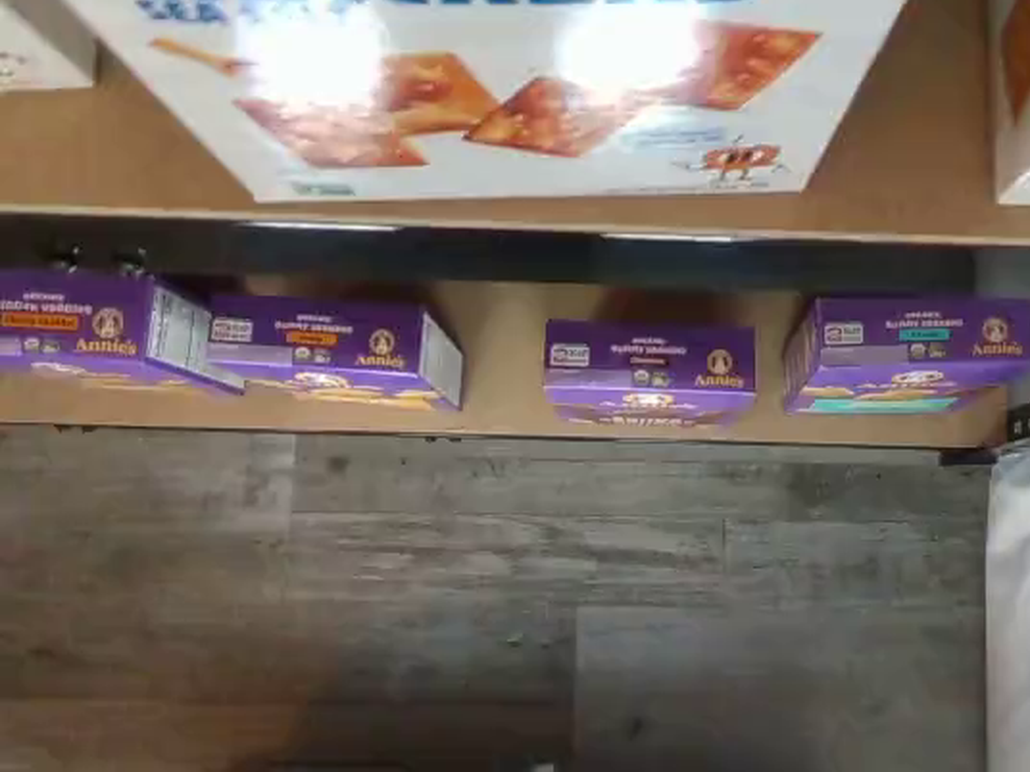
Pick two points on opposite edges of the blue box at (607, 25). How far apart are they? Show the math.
Physical span ≈ 14.0 cm
Endpoints: (89, 25), (890, 25)
Apparent span = 890 − 89 = 801 px
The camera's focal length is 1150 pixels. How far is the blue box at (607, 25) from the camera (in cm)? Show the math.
Depth = focal length × physical span ÷ apparent span = 1150 × 14.0 ÷ 801 = 20.1 cm
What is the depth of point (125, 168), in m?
0.304
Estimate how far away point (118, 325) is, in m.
0.757
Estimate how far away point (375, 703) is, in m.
0.975
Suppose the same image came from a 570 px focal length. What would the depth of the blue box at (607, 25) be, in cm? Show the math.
Depth = focal length × physical span ÷ apparent span = 570 × 14.0 ÷ 801 = 10.0 cm
